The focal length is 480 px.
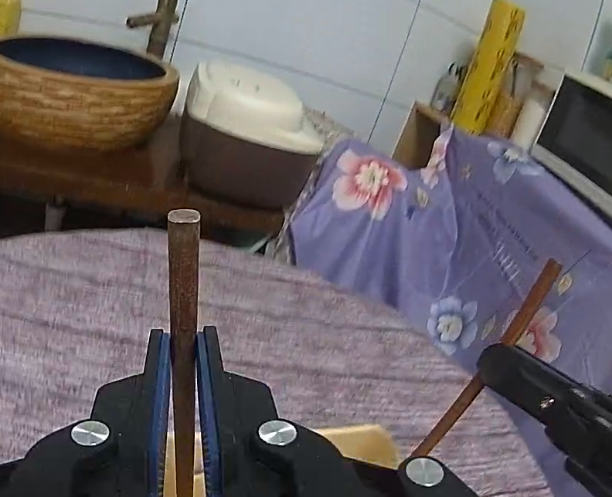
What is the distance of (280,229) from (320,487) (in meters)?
0.757

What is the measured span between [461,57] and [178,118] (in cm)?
86.1

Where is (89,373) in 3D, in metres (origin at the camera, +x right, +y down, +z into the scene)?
(-0.185, 0.113, 0.375)

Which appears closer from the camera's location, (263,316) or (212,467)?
(212,467)

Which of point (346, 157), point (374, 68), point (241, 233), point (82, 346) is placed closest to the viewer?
point (82, 346)

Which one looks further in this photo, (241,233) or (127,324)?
(241,233)

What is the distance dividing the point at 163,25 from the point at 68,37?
21.4cm

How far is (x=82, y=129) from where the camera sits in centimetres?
66.0

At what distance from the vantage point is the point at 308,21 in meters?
1.096

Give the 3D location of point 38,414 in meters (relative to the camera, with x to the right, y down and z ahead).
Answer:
(-0.204, 0.137, 0.316)

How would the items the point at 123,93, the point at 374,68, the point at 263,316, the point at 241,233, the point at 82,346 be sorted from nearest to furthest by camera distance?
the point at 82,346 < the point at 263,316 < the point at 123,93 < the point at 241,233 < the point at 374,68

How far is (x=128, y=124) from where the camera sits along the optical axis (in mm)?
715

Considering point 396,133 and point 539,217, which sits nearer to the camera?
point 539,217

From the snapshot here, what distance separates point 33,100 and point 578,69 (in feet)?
3.991

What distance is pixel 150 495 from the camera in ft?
0.222

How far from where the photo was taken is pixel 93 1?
893 mm

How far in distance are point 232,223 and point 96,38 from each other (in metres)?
0.595

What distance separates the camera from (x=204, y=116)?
2.250 feet

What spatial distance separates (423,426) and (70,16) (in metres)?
1.057

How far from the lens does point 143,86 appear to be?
691 millimetres

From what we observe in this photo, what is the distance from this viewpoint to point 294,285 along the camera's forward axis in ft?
2.044

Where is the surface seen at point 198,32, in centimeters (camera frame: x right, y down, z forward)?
(-23.5, -51.6, 102.3)

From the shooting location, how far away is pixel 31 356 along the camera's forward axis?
0.357 metres
